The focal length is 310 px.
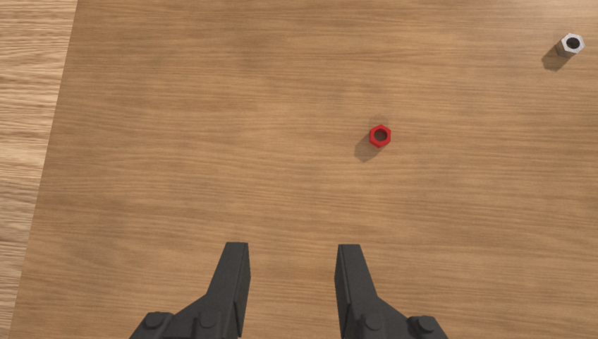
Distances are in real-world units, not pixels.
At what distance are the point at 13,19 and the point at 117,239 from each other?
1.713 m

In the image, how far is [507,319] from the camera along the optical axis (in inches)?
7.23

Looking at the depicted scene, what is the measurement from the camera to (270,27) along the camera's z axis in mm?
229

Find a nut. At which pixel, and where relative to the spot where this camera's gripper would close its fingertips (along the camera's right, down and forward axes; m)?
(384,131), offset (0.059, -0.061, 0.083)

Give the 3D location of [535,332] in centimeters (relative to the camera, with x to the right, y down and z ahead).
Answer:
(13.8, 9.5, 18.1)

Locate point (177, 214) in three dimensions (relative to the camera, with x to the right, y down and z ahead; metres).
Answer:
(-0.082, 0.030, 0.211)

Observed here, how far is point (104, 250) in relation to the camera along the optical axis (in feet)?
0.691

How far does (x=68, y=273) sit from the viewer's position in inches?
8.26

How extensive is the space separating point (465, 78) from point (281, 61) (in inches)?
5.00

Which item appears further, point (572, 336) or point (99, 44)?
point (99, 44)

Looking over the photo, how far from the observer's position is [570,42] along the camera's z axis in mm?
207

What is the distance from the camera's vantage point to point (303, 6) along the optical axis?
22.9cm

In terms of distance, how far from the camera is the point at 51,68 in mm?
1273

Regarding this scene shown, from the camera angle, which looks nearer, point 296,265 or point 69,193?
point 296,265

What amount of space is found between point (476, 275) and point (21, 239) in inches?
59.52

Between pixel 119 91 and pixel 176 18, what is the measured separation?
7.0cm

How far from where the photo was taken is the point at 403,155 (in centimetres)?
20.5

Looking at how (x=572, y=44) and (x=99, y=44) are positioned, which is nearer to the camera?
(x=572, y=44)
